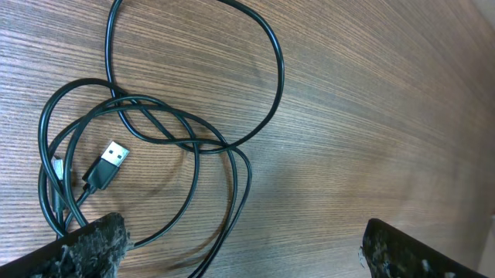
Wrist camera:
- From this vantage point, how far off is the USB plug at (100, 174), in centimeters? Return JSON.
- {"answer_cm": 15.6}
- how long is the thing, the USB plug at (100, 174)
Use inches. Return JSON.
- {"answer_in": 1.3}
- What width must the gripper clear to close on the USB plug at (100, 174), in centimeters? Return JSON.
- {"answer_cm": 1.5}
